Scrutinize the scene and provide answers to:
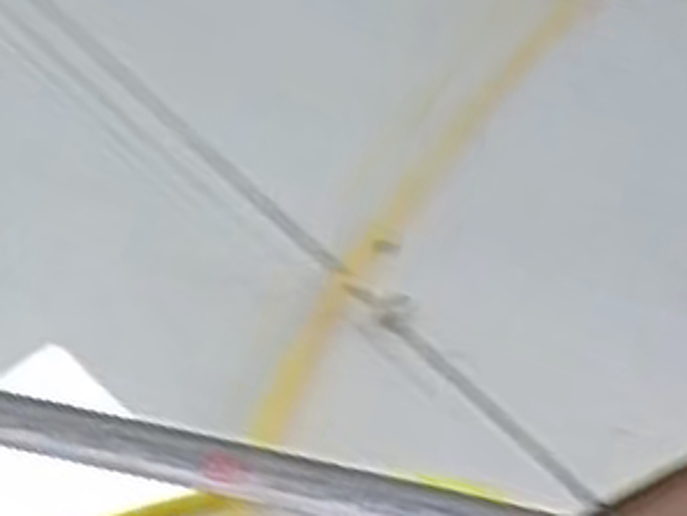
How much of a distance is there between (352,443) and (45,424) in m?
0.23

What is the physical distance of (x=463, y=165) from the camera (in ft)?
2.42

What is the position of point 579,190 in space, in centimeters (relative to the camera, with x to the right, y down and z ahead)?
(11.2, -3.2, 72.9)

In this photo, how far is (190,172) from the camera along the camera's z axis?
0.73m

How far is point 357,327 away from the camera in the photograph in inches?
27.67

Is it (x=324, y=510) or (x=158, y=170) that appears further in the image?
(x=158, y=170)

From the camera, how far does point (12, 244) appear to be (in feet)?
2.37

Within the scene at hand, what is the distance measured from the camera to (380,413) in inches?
26.86

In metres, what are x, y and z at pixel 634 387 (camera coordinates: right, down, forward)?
(0.130, 0.058, 0.682)

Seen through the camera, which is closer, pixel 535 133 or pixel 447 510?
pixel 447 510

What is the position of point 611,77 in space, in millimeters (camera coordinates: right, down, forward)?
(133, -89, 764)

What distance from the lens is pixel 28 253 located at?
0.72 m

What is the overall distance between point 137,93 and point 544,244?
0.714 feet

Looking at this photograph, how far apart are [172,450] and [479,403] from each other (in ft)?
0.77

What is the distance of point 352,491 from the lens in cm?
47.6

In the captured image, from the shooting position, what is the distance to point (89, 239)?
2.373ft

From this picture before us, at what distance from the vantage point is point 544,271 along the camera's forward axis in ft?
2.32

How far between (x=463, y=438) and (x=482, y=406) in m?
0.02

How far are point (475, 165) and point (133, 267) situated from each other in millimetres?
170

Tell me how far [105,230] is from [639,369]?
0.840 feet
